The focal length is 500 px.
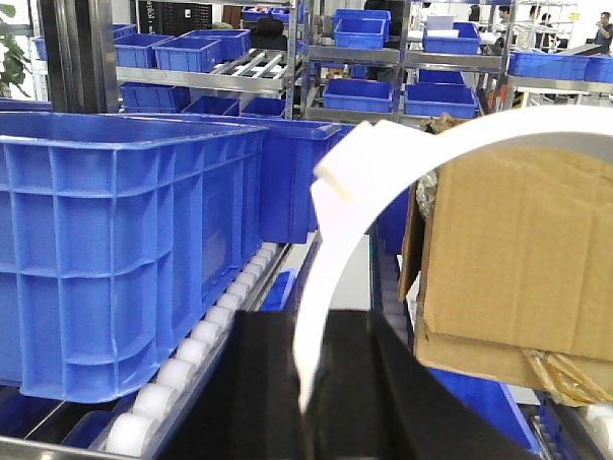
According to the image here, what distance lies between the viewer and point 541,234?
37.3cm

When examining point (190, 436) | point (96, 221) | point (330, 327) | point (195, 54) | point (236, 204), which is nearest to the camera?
point (190, 436)

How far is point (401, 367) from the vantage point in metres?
0.090

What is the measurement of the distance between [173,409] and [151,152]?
18.2 centimetres

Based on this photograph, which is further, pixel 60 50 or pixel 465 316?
pixel 60 50

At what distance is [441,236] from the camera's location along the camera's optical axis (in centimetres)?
38.6

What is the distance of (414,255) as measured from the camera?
16.97 inches

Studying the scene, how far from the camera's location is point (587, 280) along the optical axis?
0.373m

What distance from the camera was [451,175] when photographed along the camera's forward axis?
0.376 metres

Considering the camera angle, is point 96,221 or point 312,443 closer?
point 312,443

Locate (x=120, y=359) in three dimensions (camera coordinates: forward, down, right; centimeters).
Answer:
(32.6, 8.2, -11.9)

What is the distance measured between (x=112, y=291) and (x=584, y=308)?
331 mm

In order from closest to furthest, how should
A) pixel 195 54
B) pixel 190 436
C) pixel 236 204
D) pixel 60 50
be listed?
pixel 190 436 < pixel 236 204 < pixel 60 50 < pixel 195 54

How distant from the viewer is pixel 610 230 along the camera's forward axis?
1.191 ft

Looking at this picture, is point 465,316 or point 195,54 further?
point 195,54

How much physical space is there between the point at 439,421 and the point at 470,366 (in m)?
0.368

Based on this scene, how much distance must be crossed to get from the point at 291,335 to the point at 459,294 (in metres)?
0.319

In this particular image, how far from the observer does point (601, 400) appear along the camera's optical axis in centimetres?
39.1

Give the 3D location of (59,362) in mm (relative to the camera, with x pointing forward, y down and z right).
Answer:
(329, 84, -158)

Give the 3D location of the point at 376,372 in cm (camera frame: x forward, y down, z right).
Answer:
(9.3, 2.6, 1.3)

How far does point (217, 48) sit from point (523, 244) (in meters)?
2.743

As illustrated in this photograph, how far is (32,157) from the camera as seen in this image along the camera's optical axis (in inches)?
11.38

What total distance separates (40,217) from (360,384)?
273 mm
